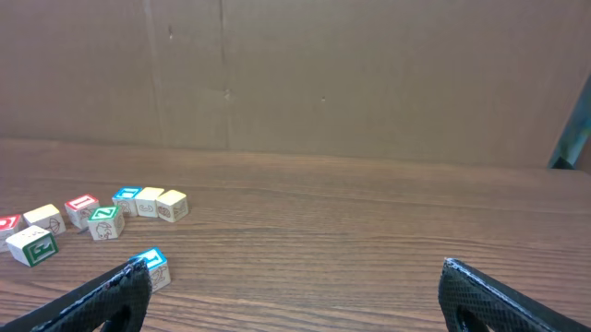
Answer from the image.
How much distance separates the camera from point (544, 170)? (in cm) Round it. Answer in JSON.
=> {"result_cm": 60}
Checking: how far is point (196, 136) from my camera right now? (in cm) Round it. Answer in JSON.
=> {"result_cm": 64}
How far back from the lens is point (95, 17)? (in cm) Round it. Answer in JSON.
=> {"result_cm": 55}
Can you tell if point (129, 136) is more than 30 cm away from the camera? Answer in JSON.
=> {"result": true}
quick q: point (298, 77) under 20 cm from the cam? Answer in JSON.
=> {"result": false}
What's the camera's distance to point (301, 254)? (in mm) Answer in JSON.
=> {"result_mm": 361}
